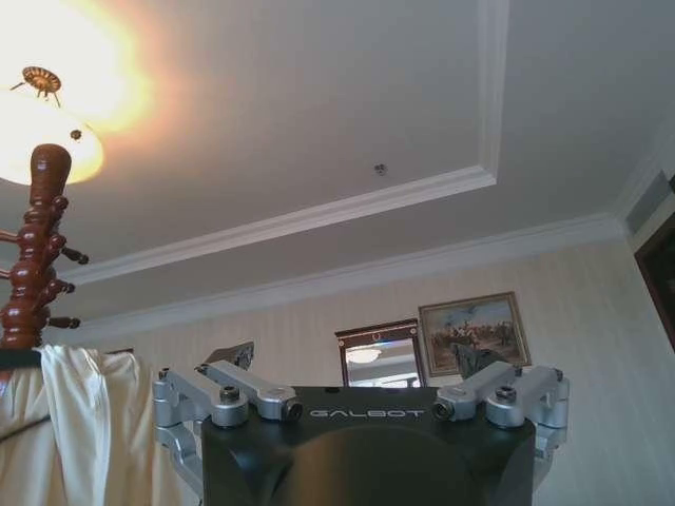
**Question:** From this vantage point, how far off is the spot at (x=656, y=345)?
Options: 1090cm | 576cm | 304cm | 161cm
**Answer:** 304cm

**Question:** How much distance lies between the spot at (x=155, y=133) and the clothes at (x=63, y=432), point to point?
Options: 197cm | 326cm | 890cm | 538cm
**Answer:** 197cm

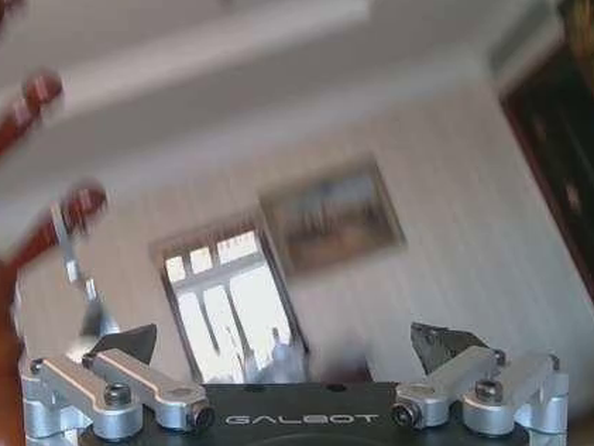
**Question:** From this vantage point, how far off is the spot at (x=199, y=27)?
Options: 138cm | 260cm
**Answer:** 260cm

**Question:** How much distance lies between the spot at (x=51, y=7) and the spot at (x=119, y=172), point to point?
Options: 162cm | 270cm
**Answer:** 162cm

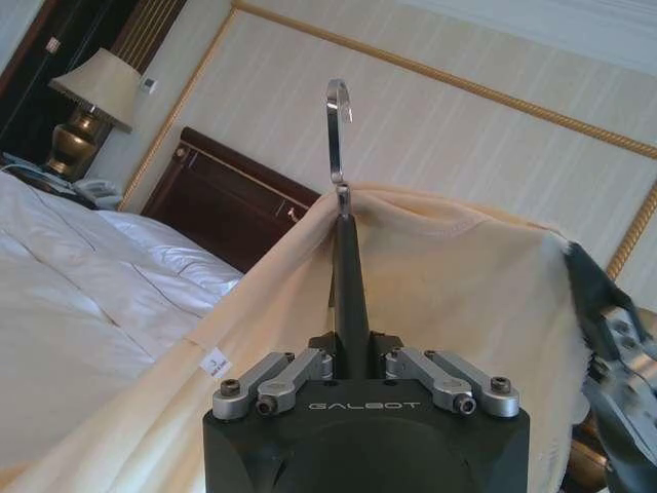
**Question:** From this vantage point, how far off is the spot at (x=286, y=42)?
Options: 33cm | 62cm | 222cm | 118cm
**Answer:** 222cm

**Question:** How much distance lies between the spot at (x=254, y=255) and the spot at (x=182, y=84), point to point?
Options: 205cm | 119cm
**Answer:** 119cm

